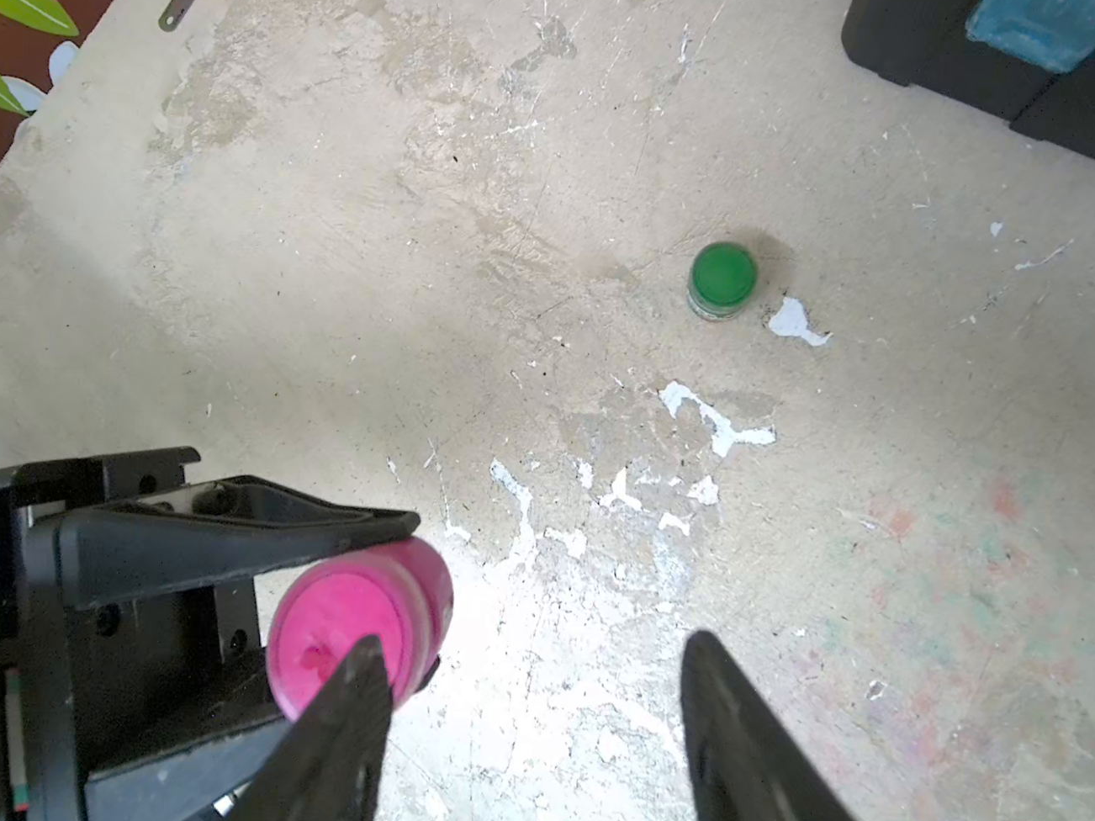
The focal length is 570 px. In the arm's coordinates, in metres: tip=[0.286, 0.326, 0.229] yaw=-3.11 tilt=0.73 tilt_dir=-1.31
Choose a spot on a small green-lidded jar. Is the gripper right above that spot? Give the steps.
Small green-lidded jar: pixel (722, 283)
Where the gripper would land: (612, 550)
Offset right in the image ~ 0.059 m
Offset up in the image ~ 0.123 m
Image right, in the arm's axes = (cos(yaw), sin(yaw)) = (cos(-3.11), sin(-3.11)) = (-1.000, -0.032)
Image up, in the arm's axes = (-sin(yaw), cos(yaw)) = (0.032, -1.000)
Move = offset right * image right + offset up * image up = 0.059 * (-1.000, -0.032) + 0.123 * (0.032, -1.000) = (-0.055, -0.125) m
Target = tip + move = (0.286, 0.326) + (-0.055, -0.125) = (0.231, 0.201) m
Length of the move = sqrt((-0.055)**2 + (-0.125)**2) = 0.137 m
Lined up (within 0.02 m)? 0.137 >= 0.02, so no
